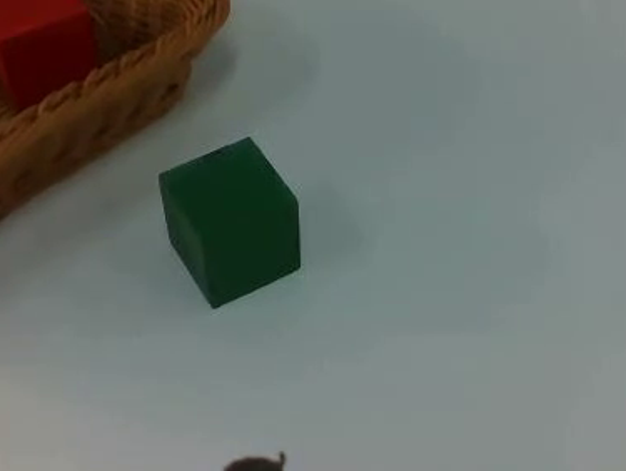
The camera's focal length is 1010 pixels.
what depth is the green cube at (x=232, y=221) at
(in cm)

44.6 centimetres

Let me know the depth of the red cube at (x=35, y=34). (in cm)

51.7 centimetres

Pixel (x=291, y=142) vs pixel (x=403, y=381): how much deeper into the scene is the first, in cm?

9.9 centimetres

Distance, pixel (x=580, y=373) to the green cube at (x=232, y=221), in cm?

16.8 centimetres

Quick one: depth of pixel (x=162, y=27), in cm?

57.0 centimetres

